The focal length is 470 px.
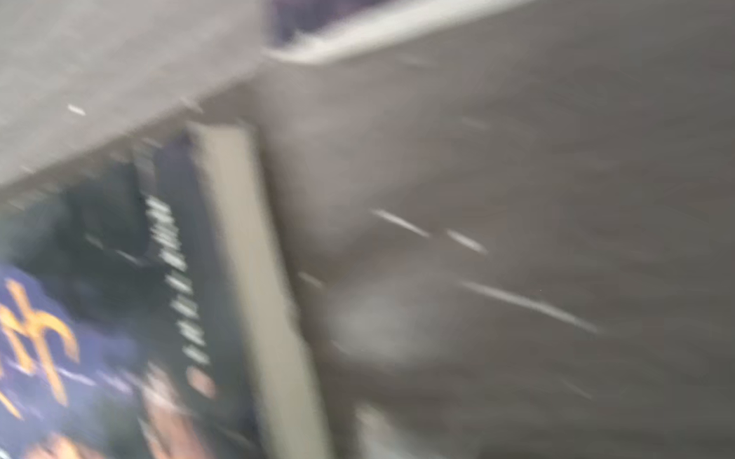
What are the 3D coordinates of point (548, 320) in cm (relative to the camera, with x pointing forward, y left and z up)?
(9.0, -3.1, -1.5)

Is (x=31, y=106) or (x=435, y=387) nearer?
(x=435, y=387)

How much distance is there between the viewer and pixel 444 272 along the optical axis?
3.83 inches

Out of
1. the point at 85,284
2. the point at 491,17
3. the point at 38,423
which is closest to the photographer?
the point at 491,17

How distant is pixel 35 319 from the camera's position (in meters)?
0.122

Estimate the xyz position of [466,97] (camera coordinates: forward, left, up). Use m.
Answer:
(0.091, -0.017, 0.023)

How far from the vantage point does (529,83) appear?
0.086m

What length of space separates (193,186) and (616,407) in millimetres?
87

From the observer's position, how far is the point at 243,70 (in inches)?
4.29

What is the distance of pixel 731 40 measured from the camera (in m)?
0.076

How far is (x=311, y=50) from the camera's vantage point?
0.088 m

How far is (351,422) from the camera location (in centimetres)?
11.3

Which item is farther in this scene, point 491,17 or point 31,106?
point 31,106

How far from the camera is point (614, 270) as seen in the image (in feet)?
0.280

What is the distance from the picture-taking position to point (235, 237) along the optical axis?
9.9cm

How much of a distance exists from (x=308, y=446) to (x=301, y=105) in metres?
0.074

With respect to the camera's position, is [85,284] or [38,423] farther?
[38,423]

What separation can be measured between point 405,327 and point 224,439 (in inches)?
1.91

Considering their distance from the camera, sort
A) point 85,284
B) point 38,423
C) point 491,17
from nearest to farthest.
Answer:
point 491,17 → point 85,284 → point 38,423

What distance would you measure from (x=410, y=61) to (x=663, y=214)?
1.92 inches

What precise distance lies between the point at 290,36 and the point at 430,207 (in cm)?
4.1

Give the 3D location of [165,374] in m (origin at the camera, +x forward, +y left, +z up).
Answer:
(0.108, 0.049, -0.033)

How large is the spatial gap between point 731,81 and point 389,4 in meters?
0.050
